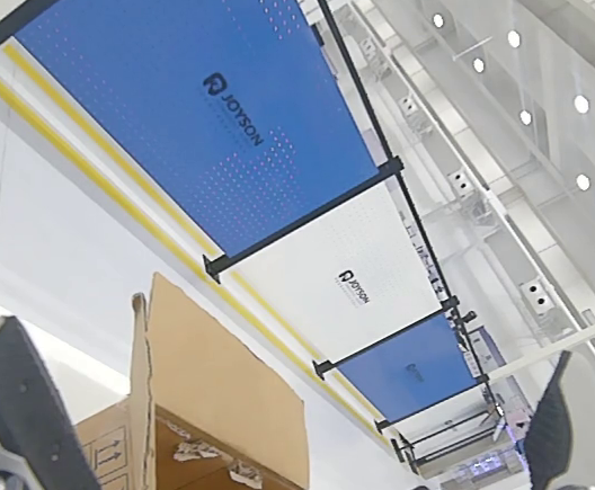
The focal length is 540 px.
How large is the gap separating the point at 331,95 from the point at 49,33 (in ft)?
3.775

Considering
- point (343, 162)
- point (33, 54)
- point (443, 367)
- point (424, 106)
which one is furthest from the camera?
point (424, 106)

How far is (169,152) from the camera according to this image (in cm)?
252.4

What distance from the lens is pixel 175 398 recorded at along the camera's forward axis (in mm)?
428

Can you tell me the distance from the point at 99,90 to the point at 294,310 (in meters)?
1.765

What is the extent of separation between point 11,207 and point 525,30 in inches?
318.57

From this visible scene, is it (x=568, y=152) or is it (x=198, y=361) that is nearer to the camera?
(x=198, y=361)

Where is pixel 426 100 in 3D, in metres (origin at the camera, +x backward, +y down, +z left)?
(-7.789, -1.969, -1.782)

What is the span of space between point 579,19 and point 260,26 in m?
7.078

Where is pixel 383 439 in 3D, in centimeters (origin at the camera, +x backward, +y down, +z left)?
(-488.9, 183.6, -82.7)

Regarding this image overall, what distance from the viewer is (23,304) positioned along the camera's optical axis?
1.487 meters

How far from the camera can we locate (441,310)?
3726mm

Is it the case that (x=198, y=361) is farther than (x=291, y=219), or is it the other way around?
(x=291, y=219)

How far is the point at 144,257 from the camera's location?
2.390 m

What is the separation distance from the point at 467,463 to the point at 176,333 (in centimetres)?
594.4

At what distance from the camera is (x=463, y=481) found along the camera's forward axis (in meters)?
5.614

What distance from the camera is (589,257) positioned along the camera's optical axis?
23.750 ft

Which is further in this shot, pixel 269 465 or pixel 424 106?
pixel 424 106

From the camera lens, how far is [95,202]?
2.256 metres

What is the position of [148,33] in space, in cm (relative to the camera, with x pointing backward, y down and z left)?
(-216.5, -80.0, 56.7)

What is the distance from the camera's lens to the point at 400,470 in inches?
196.36

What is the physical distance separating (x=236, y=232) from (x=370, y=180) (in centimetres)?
74.9

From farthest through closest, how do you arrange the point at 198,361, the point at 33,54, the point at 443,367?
the point at 443,367
the point at 33,54
the point at 198,361
